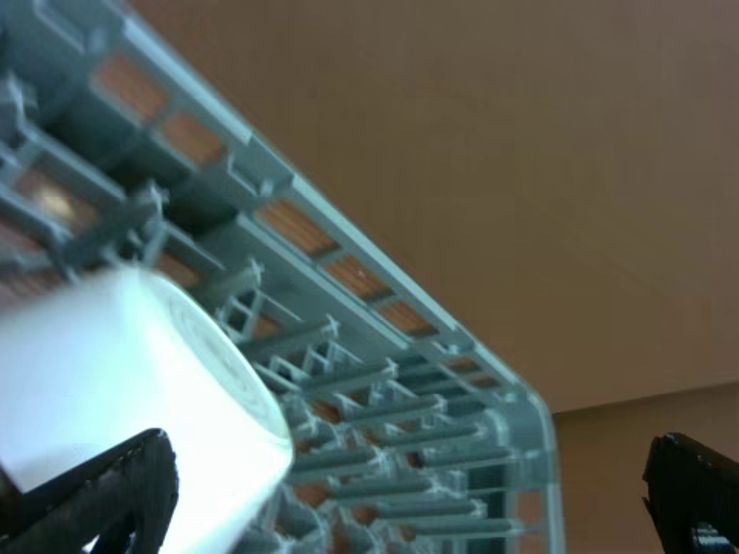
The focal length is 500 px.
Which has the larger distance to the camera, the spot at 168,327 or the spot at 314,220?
the spot at 314,220

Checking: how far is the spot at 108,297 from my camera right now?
17.0 centimeters

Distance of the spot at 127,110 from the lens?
23.6 centimeters

